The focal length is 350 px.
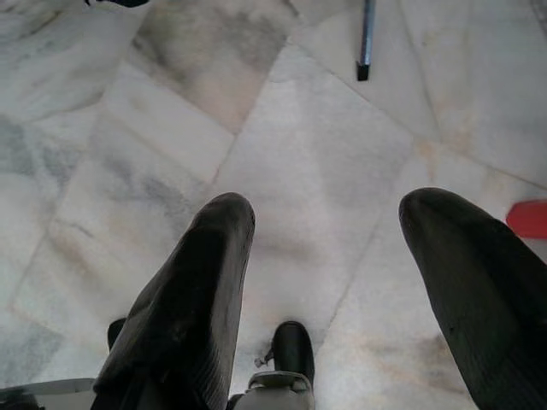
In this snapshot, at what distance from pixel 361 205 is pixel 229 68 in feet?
1.266

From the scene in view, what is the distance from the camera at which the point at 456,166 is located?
65.7 cm

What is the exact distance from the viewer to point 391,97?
2.229 ft

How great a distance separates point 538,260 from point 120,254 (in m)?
0.714

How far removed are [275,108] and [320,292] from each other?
36.8 cm

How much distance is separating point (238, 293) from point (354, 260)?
1.928 feet

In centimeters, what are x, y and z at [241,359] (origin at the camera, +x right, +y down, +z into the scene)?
(-6.0, 28.7, 63.1)

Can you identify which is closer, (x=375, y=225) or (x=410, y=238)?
(x=410, y=238)

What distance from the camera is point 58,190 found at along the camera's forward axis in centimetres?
71.1

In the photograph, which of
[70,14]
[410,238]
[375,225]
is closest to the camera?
[410,238]

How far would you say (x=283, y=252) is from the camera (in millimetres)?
653

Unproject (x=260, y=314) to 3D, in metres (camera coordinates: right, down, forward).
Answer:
(-0.026, 0.208, 0.641)

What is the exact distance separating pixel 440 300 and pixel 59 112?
864 millimetres

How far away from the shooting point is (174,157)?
0.695 m

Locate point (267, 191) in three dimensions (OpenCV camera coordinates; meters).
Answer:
(-0.014, -0.021, 0.672)

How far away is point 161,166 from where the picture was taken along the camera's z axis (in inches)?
27.36

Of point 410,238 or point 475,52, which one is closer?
point 410,238

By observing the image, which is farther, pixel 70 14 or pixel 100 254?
pixel 70 14

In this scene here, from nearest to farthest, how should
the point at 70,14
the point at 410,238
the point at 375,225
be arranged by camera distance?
the point at 410,238 → the point at 375,225 → the point at 70,14

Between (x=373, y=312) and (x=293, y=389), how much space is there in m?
0.264

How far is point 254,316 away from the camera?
25.24 inches

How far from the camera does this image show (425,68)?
0.684 meters

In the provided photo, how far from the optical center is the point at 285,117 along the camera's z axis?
0.688 metres
